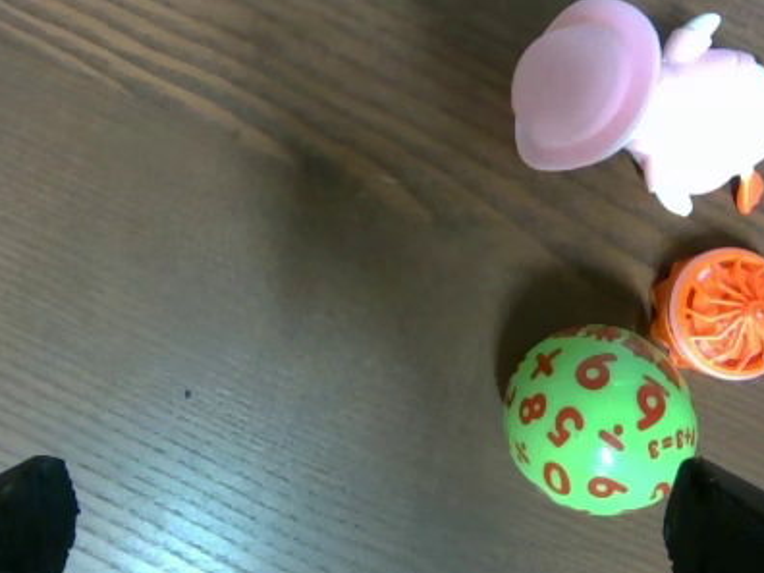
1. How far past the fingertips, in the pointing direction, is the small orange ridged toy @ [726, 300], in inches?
5.6 inches
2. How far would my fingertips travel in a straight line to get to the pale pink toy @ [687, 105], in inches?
8.3 inches
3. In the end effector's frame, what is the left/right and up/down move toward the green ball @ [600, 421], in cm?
Right by 7.7 centimeters, then down by 5.8 centimeters
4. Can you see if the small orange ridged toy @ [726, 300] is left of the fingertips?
No
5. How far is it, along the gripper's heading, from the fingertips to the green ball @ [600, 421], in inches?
3.4 inches
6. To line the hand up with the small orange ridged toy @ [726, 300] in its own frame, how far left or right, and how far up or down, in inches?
Right by 5.7 inches, then down by 1.8 inches
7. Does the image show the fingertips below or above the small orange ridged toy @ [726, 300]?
Below
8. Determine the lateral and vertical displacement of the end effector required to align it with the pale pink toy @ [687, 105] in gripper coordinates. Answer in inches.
Right by 4.9 inches, then up by 1.0 inches
